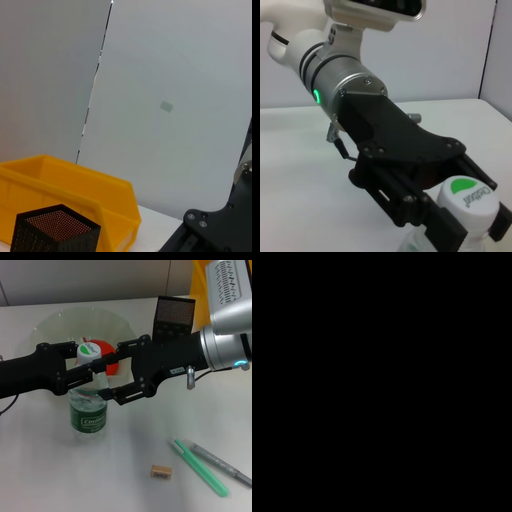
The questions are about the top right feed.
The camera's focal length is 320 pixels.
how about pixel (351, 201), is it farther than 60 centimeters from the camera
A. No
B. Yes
A
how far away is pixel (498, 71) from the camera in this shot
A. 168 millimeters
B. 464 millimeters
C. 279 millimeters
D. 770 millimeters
D
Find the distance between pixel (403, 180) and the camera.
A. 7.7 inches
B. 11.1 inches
A
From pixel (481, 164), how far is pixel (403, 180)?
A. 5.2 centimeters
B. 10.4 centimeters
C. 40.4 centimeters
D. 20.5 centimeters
C
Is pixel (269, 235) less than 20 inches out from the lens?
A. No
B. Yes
B
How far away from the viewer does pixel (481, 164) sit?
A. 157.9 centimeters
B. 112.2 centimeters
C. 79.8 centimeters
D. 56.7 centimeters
D
